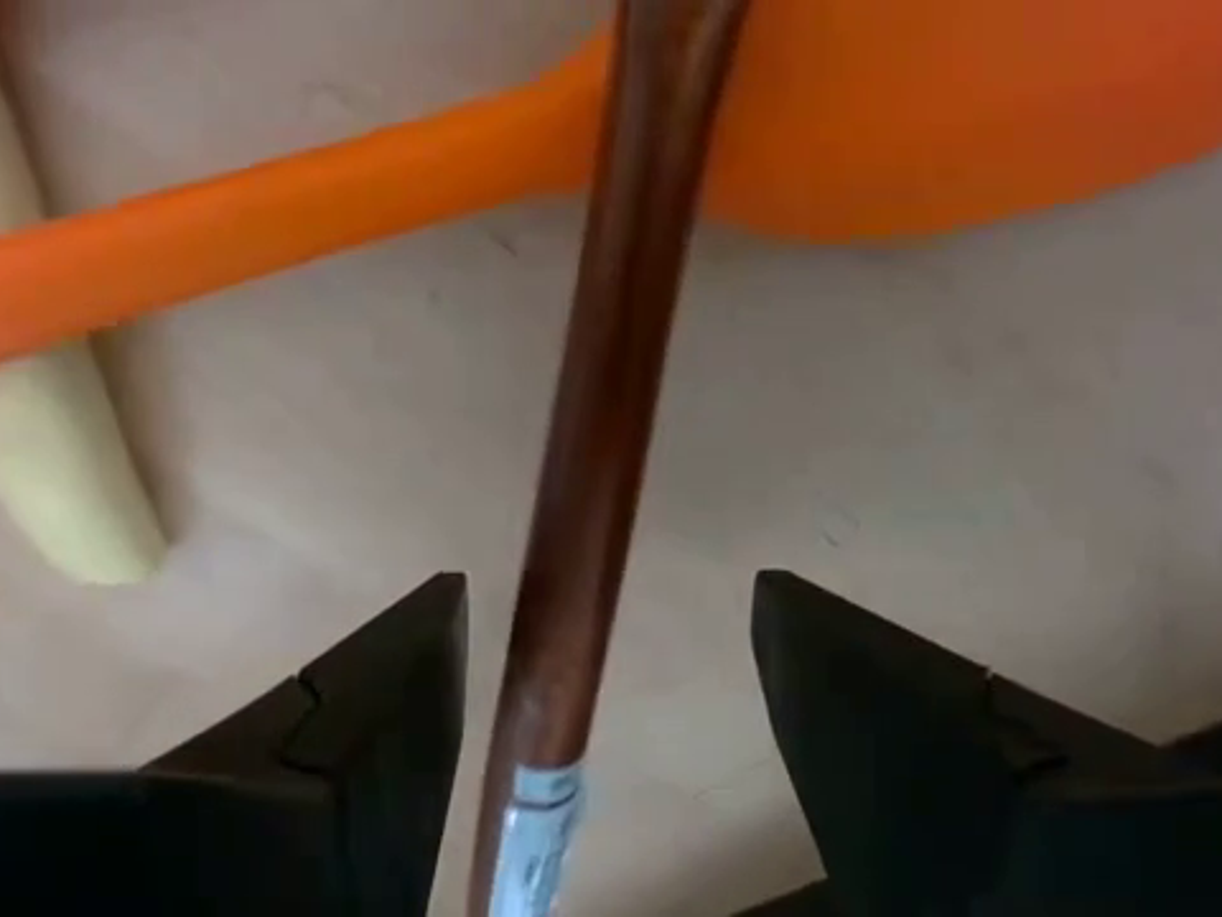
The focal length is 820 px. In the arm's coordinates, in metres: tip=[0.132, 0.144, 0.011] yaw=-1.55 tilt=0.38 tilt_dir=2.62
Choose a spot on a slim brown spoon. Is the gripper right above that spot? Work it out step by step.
Slim brown spoon: at (607, 383)
Where the gripper would land: (607, 600)
Error right in the picture ≈ -0.001 m
Error up in the picture ≈ 0.041 m
Picture right, in the arm's axes = (cos(yaw), sin(yaw)) = (cos(-1.55), sin(-1.55)) = (0.021, -1.000)
Picture up, in the arm's axes = (-sin(yaw), cos(yaw)) = (1.000, 0.021)
Move = error right * picture right + error up * picture up = -0.001 * (0.021, -1.000) + 0.041 * (1.000, 0.021) = (0.041, 0.002) m
Goal = tip + move = (0.132, 0.144) + (0.041, 0.002) = (0.173, 0.146) m
Distance to move = sqrt(0.041^2 + 0.002^2) = 0.041 m
Lined up (within 0.02 m)? 0.041 >= 0.02, so no
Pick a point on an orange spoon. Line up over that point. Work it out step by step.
Orange spoon: at (477, 189)
Where the gripper would land: (607, 600)
Error right in the picture ≈ -0.016 m
Error up in the picture ≈ 0.054 m
Picture right, in the arm's axes = (cos(yaw), sin(yaw)) = (cos(-1.55), sin(-1.55)) = (0.021, -1.000)
Picture up, in the arm's axes = (-sin(yaw), cos(yaw)) = (1.000, 0.021)
Move = error right * picture right + error up * picture up = -0.016 * (0.021, -1.000) + 0.054 * (1.000, 0.021) = (0.054, 0.017) m
Goal = tip + move = (0.132, 0.144) + (0.054, 0.017) = (0.186, 0.161) m
Distance to move = sqrt(0.054^2 + 0.017^2) = 0.057 m
Lined up before moving (within 0.02 m)? 0.057 >= 0.02, so no
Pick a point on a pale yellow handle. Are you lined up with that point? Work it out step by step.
Pale yellow handle: at (59, 459)
Where the gripper would land: (607, 600)
Error right in the picture ≈ -0.074 m
Error up in the picture ≈ 0.015 m
Picture right, in the arm's axes = (cos(yaw), sin(yaw)) = (cos(-1.55), sin(-1.55)) = (0.021, -1.000)
Picture up, in the arm's axes = (-sin(yaw), cos(yaw)) = (1.000, 0.021)
Move = error right * picture right + error up * picture up = -0.074 * (0.021, -1.000) + 0.015 * (1.000, 0.021) = (0.013, 0.074) m
Goal = tip + move = (0.132, 0.144) + (0.013, 0.074) = (0.145, 0.218) m
Distance to move = sqrt(0.013^2 + 0.074^2) = 0.075 m
Lined up (within 0.02 m)? 0.075 >= 0.02, so no
